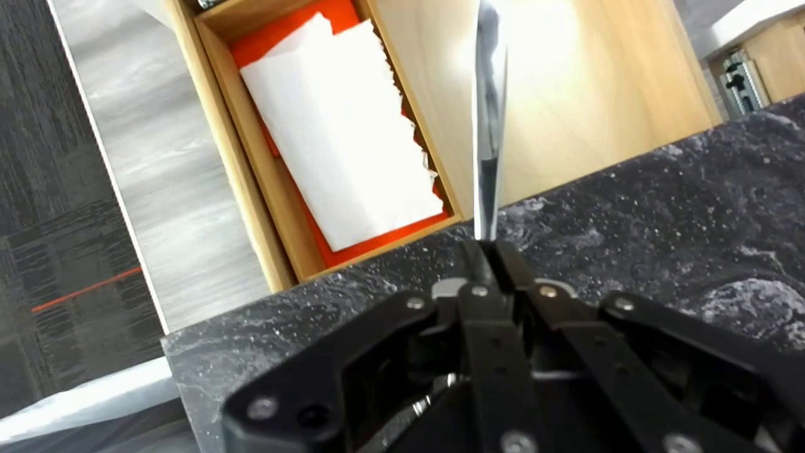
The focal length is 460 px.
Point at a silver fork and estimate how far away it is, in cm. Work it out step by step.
Position in the image: (489, 119)
Endpoints: (472, 119), (504, 120)
Apparent size = sqrt((504 - 472)^2 + (120 - 119)^2) = 32 px
Actual size ≈ 1.1 cm
Depth = focal length * actual size / apparent size = 460 * 1.1 / 32 = 15.8 cm
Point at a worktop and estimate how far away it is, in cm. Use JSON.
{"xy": [628, 201], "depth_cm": 28.4}
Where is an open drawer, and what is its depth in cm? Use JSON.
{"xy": [617, 106], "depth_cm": 43.2}
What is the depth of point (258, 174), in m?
0.402
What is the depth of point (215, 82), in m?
0.403
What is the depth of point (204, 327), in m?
0.312
